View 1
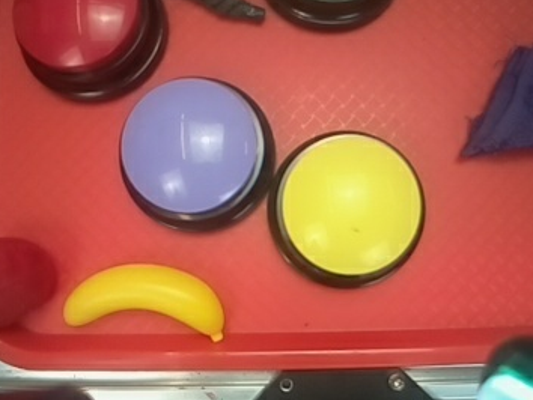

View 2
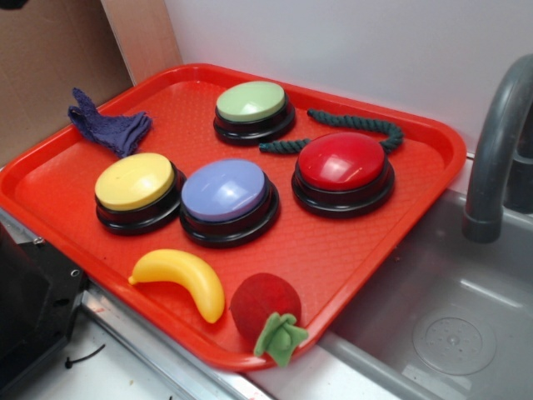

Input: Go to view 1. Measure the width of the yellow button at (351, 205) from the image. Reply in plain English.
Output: 7.8 cm wide.
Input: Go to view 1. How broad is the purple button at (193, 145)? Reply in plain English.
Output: Roughly 7.7 cm.
